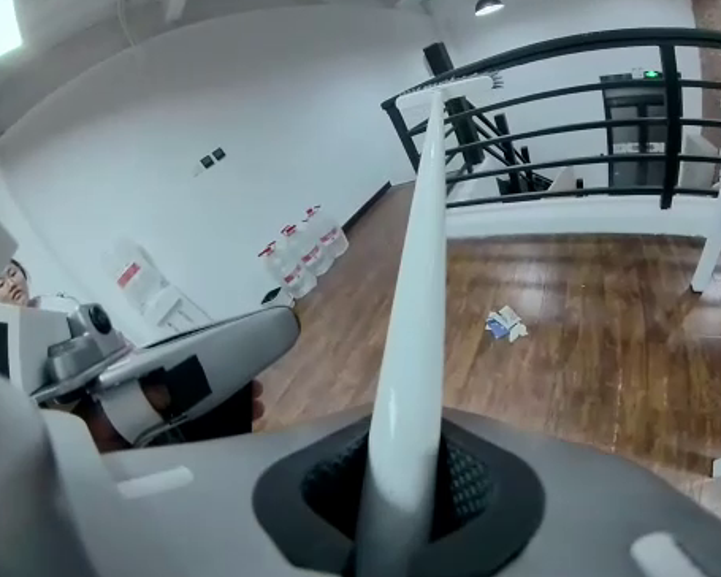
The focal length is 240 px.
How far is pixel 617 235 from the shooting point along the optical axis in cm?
79.9

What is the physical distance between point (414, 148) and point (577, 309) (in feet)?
4.247

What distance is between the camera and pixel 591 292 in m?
0.740

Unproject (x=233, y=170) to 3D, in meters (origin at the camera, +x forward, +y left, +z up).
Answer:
(1.881, 1.116, 0.988)

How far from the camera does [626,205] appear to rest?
74.9 cm

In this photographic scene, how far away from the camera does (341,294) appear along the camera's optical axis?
186.5cm

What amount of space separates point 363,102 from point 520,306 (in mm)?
3196

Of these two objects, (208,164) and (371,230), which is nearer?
(208,164)

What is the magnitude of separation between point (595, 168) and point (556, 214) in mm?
5189

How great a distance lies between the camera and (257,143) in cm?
197.4

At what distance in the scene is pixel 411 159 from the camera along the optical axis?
4.593ft

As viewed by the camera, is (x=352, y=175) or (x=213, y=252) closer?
(x=213, y=252)

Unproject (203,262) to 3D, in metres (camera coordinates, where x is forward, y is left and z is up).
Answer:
(1.806, 1.256, 0.200)

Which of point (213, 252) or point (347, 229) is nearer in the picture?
point (213, 252)

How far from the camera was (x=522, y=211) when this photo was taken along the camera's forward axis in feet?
4.002

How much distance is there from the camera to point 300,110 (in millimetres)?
2181

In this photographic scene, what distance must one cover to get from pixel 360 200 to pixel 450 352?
2.334m

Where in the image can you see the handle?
[425,249]
